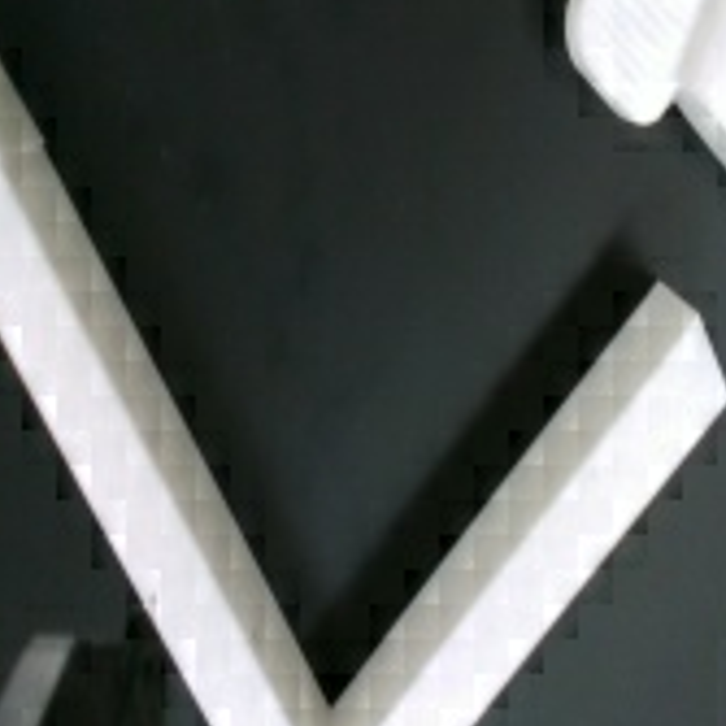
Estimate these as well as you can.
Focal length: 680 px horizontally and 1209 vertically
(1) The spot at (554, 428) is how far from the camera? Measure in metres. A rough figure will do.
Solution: 0.24 m
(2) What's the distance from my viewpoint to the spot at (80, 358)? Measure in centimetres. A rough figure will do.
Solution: 21 cm
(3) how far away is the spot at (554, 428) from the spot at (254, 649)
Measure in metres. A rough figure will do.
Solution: 0.11 m
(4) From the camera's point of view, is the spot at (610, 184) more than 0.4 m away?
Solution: no
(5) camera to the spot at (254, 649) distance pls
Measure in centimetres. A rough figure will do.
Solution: 23 cm
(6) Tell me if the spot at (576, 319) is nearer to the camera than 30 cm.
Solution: yes
